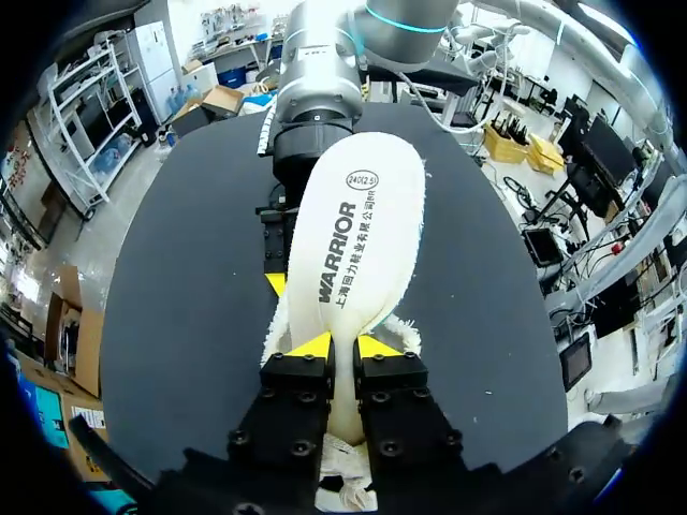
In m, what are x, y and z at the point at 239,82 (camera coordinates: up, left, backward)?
(2.718, 1.685, -2.569)

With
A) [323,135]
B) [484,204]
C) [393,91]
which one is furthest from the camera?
[393,91]

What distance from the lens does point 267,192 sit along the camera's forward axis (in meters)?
0.314

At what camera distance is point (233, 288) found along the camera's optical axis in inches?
9.39

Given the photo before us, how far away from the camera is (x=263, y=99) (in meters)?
0.870

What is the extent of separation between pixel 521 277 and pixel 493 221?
3.82 inches

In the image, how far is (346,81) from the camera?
0.179m

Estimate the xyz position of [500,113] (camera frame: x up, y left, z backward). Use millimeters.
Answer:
(1467, -1636, -1634)

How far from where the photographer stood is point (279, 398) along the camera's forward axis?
63 millimetres

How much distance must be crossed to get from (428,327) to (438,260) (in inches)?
3.35

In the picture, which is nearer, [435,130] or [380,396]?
[380,396]

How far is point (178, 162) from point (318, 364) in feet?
1.749

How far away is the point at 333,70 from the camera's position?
17.3 cm

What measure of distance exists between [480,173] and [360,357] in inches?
16.21

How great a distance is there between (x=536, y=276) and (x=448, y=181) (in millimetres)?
208

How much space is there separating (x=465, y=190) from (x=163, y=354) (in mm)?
494

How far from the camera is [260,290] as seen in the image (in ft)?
0.782

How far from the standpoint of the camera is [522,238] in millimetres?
280

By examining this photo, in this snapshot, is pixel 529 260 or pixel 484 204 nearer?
pixel 529 260

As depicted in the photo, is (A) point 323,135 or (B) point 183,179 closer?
(A) point 323,135

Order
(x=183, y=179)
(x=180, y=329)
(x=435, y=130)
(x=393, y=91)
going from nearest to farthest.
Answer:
(x=180, y=329)
(x=183, y=179)
(x=435, y=130)
(x=393, y=91)

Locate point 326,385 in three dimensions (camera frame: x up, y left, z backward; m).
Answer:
(-0.047, 0.007, -0.070)

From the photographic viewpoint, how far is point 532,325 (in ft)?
0.693
